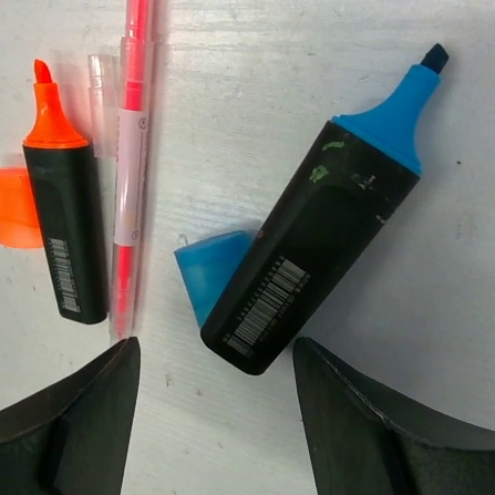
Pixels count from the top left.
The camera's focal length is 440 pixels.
(1) Looking at the picture, are the fingertips to the right or to the left of the pink pen at column 130, row 166?
Solution: Right.
(2) Which lateral direction should the end effector move to line up with the blue highlighter at column 312, row 255?
Solution: Right.
(3) Starting at the pink pen at column 130, row 166 in the picture, would you move down or up to reach the blue cap at column 207, row 271?
Solution: Down.
(4) Does moving the gripper forward 0.022 meters result in the fingertips stopping short of the pink pen at column 130, row 166? True or false?
Solution: True.
(5) In the camera view, which way is the blue cap at column 207, row 271 from the pink pen at column 130, row 166: left or right?
Solution: Right.
(6) Answer up or down. In the frame, which way is the blue highlighter at column 312, row 255 from the pink pen at column 130, row 166?
Solution: Down.
